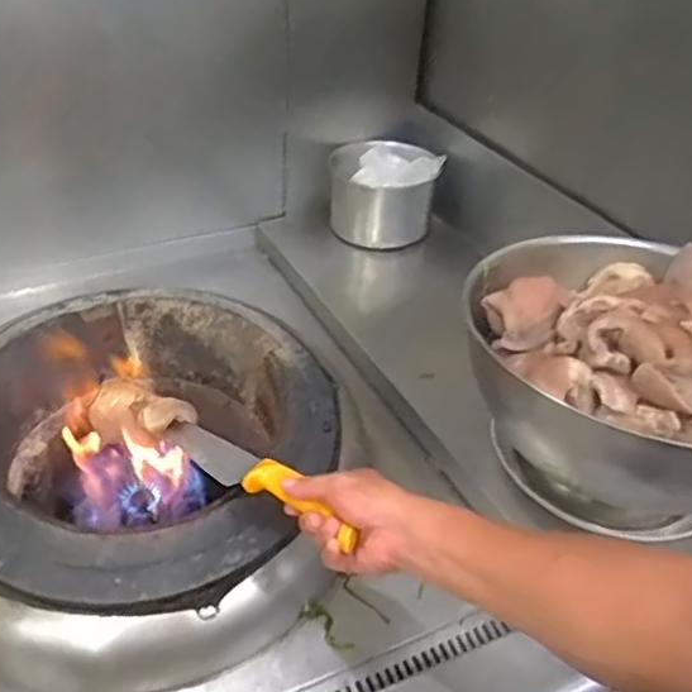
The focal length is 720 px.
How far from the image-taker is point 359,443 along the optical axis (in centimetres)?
87.6

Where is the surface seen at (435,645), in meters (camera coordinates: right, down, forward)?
(0.087, 0.296, 0.729)

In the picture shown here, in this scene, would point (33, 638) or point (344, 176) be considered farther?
point (344, 176)

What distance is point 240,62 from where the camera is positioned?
116.9cm

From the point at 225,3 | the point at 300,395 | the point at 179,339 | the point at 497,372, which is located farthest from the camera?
the point at 225,3

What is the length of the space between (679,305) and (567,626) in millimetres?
416

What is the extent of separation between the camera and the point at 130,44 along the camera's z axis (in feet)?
3.809

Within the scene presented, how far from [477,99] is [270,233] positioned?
0.442 metres

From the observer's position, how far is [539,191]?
3.278 feet

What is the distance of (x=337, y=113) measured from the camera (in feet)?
4.142

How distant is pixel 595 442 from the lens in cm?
63.1

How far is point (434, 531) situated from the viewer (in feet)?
1.870

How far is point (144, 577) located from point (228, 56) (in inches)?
33.61

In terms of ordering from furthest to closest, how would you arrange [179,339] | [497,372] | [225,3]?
[225,3]
[179,339]
[497,372]

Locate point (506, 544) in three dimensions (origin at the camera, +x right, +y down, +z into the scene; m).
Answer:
(0.116, 0.145, 0.540)

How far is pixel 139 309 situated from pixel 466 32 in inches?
28.15

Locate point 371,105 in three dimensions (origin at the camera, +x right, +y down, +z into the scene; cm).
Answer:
(4.3, -42.9, 127.6)

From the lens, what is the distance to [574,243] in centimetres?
87.7

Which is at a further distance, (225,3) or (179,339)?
(225,3)

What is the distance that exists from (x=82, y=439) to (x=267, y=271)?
543mm

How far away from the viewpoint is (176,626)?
72.2 cm

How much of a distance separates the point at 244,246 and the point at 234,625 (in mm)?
766

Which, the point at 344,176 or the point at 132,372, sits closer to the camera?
the point at 132,372
